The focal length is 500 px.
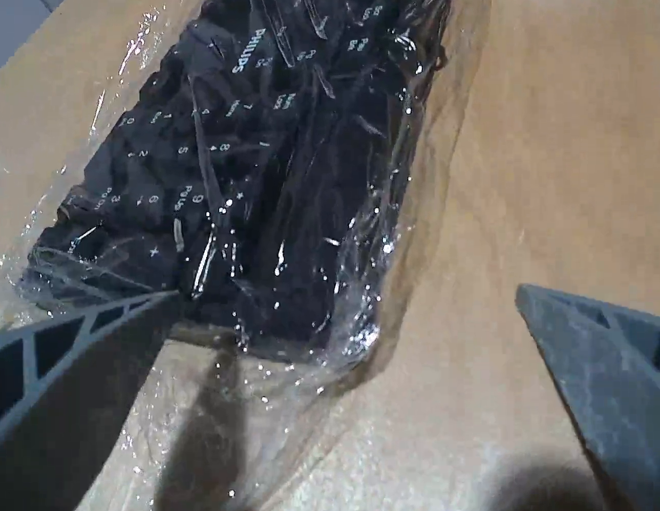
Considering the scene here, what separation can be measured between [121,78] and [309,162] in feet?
0.63

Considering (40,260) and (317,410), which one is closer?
(317,410)

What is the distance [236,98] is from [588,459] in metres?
0.14

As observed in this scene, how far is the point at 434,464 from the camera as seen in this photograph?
0.11 meters

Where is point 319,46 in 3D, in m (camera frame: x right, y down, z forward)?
(-0.004, -0.071, 0.164)

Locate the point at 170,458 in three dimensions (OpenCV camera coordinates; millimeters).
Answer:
(-43, 55, 139)

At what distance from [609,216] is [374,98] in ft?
0.24

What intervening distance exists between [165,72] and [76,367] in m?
0.14

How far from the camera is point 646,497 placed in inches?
2.85

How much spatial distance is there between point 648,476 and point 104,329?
0.09 m

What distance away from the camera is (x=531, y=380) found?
114mm

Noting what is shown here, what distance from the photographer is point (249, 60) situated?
173 mm

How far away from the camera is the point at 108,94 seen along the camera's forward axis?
0.893 feet

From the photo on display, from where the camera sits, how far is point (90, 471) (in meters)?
0.09

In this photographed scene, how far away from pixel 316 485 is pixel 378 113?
0.10 m

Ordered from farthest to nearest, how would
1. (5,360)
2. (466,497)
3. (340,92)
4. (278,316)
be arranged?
(340,92)
(278,316)
(466,497)
(5,360)

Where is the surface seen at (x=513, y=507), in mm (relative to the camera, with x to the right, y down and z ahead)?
(37, 53, 103)

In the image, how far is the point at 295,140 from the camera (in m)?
0.15

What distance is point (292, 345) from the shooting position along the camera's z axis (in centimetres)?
13.1

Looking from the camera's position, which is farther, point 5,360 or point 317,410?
point 317,410

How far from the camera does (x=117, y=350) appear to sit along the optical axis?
0.312 ft

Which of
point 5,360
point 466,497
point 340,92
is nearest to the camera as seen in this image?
point 5,360

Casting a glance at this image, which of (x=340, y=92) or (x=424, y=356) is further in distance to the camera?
(x=340, y=92)
